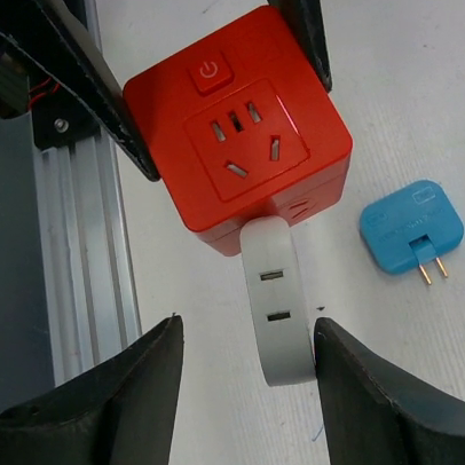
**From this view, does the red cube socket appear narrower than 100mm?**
yes

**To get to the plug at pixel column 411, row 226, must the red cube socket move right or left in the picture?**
right

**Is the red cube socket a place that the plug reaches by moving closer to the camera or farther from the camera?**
closer

